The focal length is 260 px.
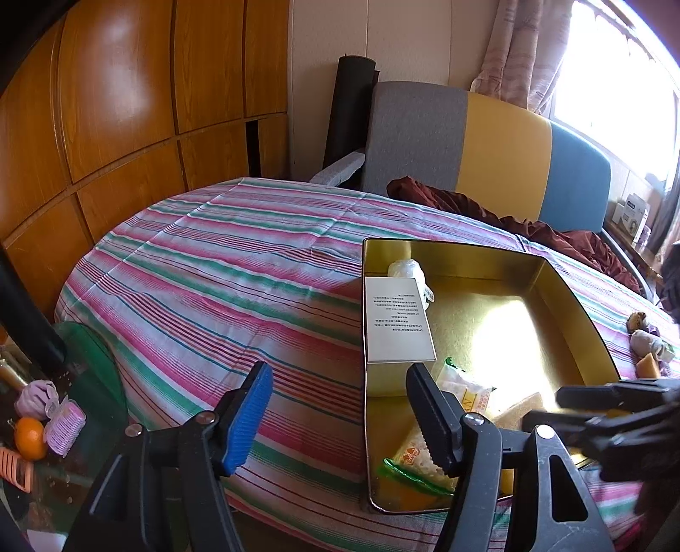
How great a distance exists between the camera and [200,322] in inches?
10.34

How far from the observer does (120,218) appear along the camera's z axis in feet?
1.639

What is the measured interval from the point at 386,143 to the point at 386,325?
37.09 inches

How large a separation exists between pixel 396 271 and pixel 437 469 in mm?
196

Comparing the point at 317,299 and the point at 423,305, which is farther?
the point at 317,299

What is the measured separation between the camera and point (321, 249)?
1.208 feet

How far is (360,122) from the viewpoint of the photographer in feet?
3.030

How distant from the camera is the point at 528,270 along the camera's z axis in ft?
0.994

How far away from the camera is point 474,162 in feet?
2.605

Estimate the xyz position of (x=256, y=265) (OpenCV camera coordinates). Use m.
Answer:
(-0.113, -0.044, 0.343)

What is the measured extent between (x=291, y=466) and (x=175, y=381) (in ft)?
0.439

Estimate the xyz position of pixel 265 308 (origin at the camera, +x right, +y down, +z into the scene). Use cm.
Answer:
(-8.1, 1.3, 28.2)

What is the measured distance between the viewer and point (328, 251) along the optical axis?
0.366m

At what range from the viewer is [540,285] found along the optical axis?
29.4 centimetres

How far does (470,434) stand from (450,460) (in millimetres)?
11

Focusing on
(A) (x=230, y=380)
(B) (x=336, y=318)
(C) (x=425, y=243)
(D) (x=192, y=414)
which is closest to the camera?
(D) (x=192, y=414)

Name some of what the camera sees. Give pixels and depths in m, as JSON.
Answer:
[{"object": "striped tablecloth", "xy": [221, 271], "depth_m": 0.330}]

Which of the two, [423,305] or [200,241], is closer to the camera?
[423,305]
